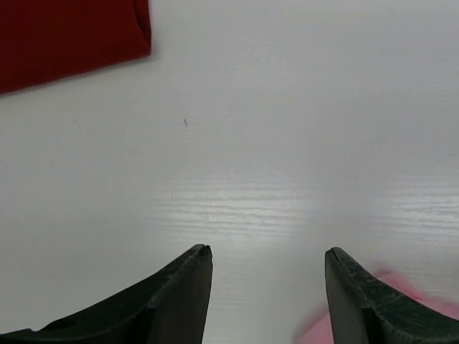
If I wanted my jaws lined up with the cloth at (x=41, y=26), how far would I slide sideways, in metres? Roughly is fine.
left 0.18
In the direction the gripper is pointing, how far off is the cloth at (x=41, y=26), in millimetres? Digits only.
215
